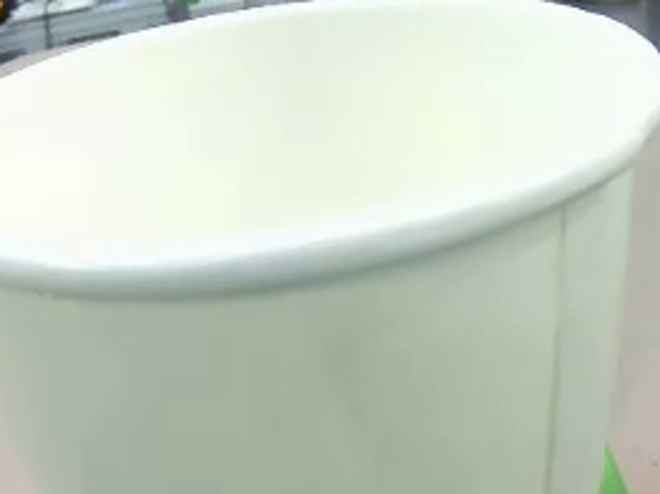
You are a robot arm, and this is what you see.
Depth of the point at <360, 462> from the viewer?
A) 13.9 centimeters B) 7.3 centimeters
B
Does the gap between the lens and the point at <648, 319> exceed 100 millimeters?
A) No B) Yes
B
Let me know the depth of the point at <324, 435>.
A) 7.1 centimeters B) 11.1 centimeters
A
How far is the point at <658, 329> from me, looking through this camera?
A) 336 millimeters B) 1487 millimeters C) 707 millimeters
A
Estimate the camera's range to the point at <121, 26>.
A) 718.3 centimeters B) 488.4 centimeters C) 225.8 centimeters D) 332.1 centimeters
C
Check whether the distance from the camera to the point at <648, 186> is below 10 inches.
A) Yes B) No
B
